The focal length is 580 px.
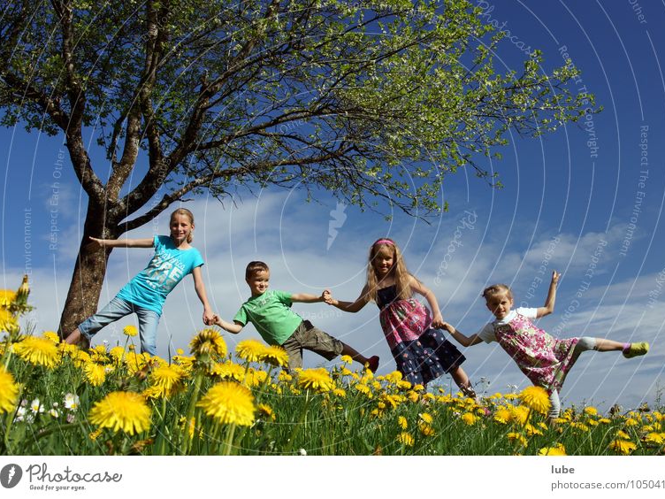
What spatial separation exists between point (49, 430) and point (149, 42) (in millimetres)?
10584

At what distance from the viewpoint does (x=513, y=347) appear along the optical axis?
6199 millimetres

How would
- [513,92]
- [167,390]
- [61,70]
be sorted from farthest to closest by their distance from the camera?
[513,92]
[61,70]
[167,390]

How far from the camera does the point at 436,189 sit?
1310 centimetres

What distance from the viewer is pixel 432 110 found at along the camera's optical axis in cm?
1141

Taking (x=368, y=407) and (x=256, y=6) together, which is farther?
(x=256, y=6)

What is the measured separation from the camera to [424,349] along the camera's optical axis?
681 centimetres

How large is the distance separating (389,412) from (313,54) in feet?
28.3

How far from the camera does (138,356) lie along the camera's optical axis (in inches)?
173

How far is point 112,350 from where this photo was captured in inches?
185

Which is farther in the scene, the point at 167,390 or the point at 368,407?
the point at 368,407

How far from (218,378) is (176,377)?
10.6 inches

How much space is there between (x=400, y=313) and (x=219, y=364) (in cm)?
471

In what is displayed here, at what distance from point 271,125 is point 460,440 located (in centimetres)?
966

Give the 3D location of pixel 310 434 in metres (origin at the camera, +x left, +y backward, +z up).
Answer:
(0.10, -2.75, -0.88)

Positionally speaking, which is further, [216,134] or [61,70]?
[216,134]

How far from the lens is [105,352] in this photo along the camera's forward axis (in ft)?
16.3

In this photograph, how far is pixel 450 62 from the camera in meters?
11.6

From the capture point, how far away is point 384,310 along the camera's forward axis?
6891mm

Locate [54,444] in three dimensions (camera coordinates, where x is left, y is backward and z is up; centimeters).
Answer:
(93, -194, -65)

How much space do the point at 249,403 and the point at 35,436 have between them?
0.62 metres

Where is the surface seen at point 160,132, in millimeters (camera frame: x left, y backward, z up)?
(3637, -12265, 2478)

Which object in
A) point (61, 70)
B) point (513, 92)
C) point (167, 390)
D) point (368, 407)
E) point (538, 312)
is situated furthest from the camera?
point (513, 92)
